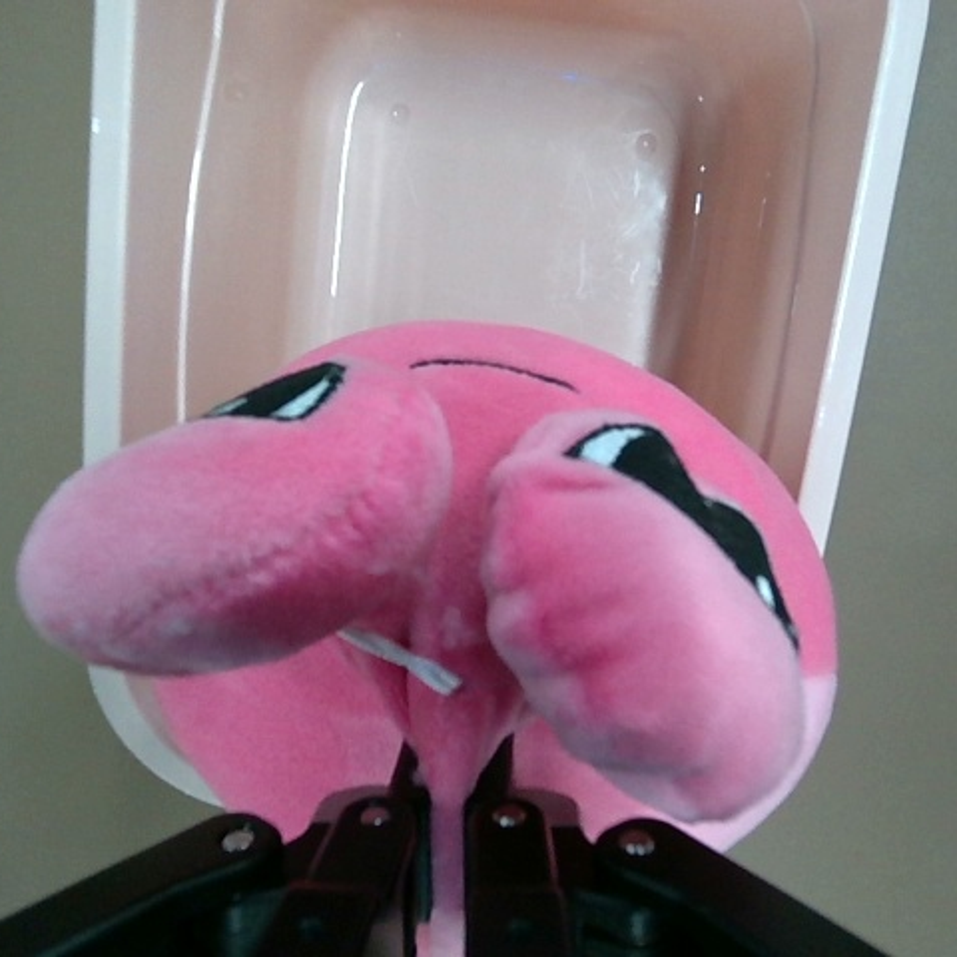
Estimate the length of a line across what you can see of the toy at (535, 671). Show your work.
Physical size ≈ 12.1 cm
Opposite edges: (241, 397), (722, 846)
Size in pixels = sqrt((722 - 241)^2 + (846 - 397)^2) = 658 px
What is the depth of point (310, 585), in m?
0.108
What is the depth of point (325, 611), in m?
0.112
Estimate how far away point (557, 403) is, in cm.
15.0
